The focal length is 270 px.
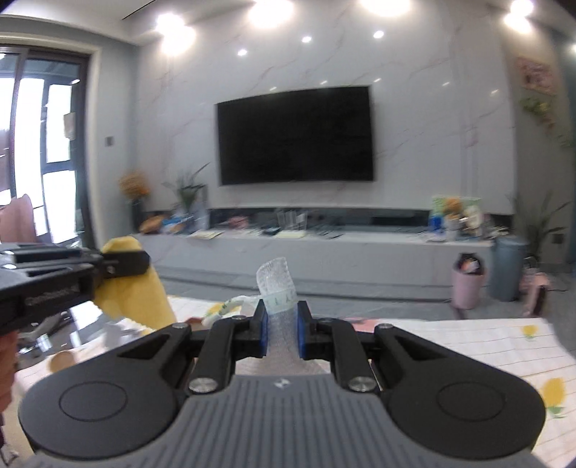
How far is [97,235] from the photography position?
7.086 feet

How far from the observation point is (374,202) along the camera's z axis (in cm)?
186.6

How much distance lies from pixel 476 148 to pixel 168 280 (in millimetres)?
2540

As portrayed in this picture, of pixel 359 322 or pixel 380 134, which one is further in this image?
pixel 380 134

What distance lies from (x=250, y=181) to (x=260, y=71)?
0.892 meters

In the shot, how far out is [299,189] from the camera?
1.999 meters

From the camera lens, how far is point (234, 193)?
7.089 ft

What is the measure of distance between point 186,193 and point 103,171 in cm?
97.3

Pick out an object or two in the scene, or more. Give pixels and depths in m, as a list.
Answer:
- lemon-print sheet (468, 342): 0.490 m

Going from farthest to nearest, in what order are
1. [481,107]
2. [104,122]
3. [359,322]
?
[104,122]
[481,107]
[359,322]

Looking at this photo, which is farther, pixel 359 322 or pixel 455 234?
pixel 455 234

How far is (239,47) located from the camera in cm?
183.6

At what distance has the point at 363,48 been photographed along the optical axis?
158.7 cm

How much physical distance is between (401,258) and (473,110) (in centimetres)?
122.7

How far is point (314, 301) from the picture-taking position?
5.230 ft

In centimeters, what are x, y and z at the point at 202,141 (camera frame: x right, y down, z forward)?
(-71.6, -78.7, 212.8)

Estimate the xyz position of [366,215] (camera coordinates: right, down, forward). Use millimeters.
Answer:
(564, -137, 1911)

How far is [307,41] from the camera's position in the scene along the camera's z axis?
168.3 cm
